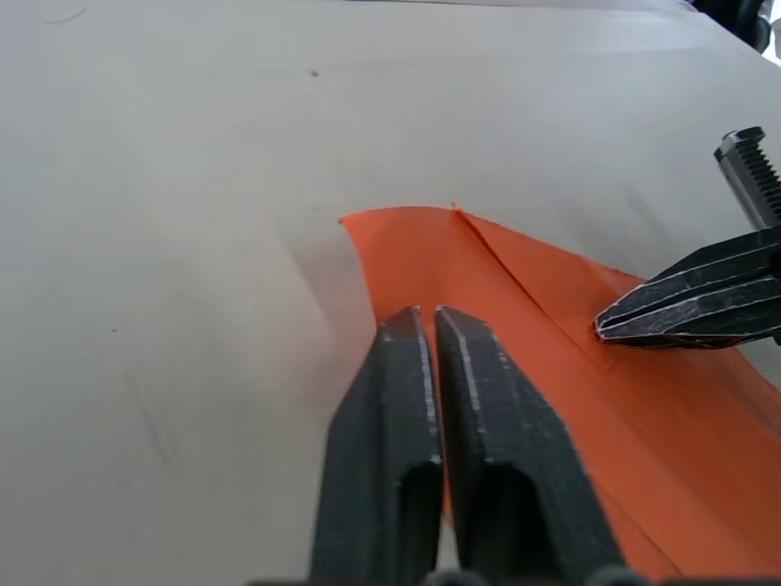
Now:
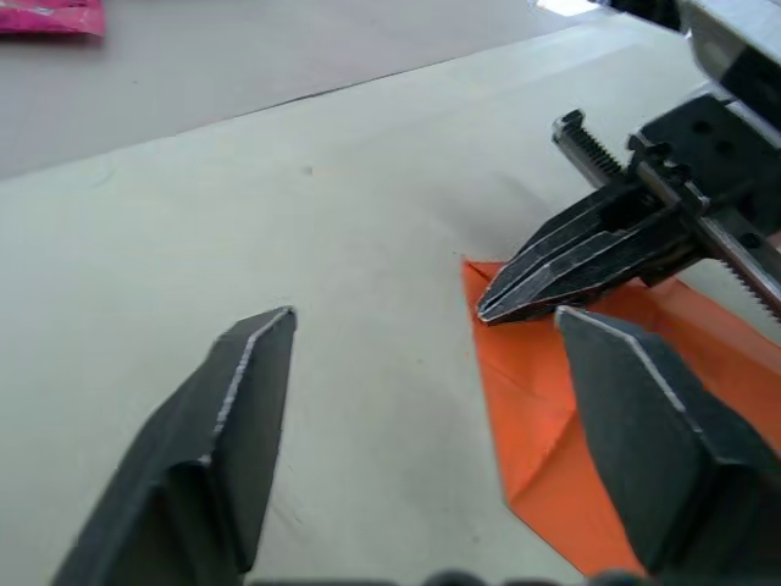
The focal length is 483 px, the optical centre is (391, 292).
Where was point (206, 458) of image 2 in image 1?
on the gripper
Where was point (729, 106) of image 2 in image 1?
out of view
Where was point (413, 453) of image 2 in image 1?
hidden
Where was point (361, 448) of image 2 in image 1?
[302, 382]
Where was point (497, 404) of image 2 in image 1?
hidden
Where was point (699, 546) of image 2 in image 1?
on the gripper
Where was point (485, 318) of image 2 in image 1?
moved
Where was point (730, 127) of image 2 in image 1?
out of view
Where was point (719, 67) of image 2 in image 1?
out of view
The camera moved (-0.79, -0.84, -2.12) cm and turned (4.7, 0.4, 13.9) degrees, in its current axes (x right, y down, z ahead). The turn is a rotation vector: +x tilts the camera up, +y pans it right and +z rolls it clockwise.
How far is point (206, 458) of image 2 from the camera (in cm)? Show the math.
In image 1: it moves with the camera, so can't triangulate
Depth by eye ≈ 5.6 cm
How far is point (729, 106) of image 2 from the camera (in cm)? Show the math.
In image 1: out of view, so can't triangulate
Depth by eye ≈ 15.3 cm
